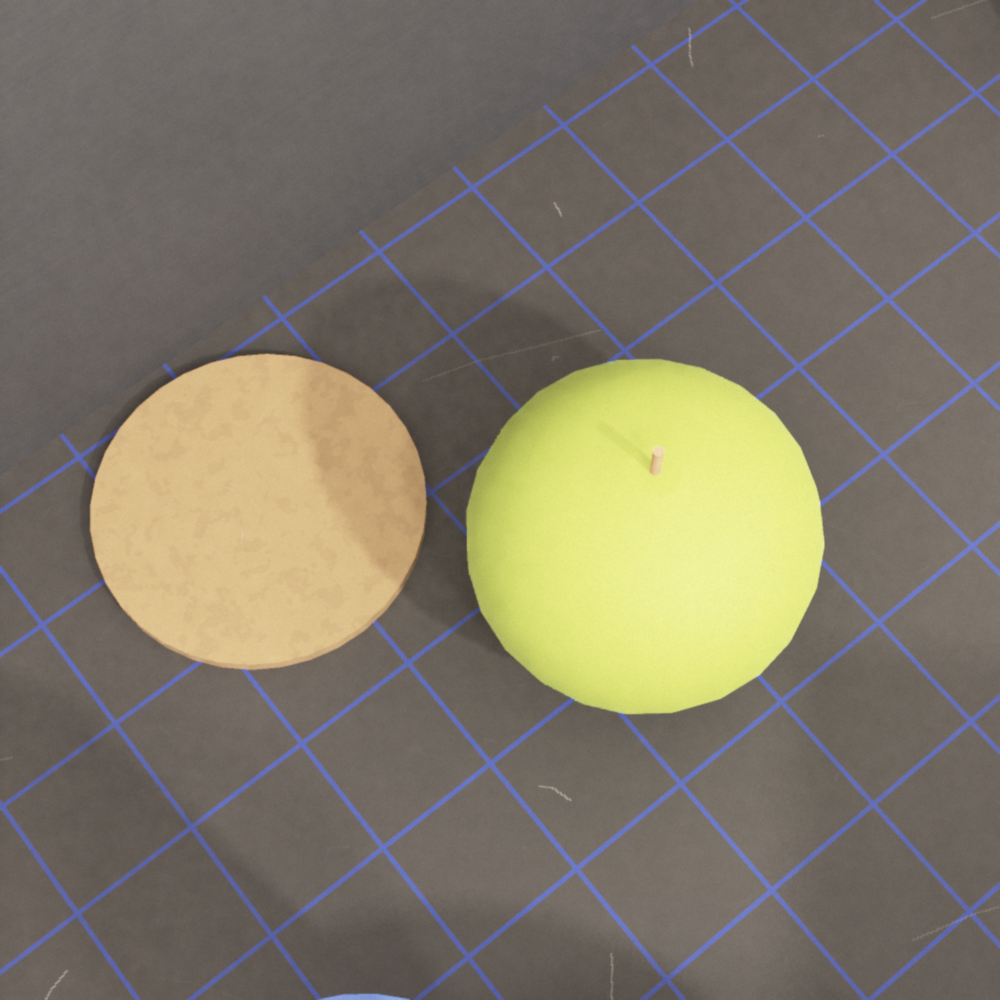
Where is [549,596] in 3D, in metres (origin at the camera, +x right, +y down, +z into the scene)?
(0.011, 0.021, 0.385)

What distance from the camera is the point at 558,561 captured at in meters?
0.38

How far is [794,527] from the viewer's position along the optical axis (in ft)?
1.28

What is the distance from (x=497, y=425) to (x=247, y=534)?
0.235 feet

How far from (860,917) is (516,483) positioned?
13.4 cm

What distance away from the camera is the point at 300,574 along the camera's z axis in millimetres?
450

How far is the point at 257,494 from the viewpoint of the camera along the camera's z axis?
459 mm

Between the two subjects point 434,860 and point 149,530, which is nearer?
point 434,860

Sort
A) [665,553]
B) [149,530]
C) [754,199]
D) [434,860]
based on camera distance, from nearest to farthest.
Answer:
[665,553]
[434,860]
[149,530]
[754,199]

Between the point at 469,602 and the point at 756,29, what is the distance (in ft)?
0.64

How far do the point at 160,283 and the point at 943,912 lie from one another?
244 millimetres

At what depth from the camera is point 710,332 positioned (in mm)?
480

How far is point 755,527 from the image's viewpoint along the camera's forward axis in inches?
15.06

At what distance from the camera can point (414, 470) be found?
1.512ft

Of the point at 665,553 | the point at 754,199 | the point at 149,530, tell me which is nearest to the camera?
the point at 665,553

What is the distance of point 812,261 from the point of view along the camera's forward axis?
0.49 metres

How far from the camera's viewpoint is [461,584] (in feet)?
1.49

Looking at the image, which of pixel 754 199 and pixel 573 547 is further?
pixel 754 199

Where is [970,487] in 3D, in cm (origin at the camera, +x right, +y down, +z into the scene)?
(12.2, -0.3, 46.2)

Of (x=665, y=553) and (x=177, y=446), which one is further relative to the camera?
(x=177, y=446)

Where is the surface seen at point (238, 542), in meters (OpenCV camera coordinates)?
(-0.067, 0.011, 0.453)

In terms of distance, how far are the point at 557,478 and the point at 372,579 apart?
8.2 centimetres
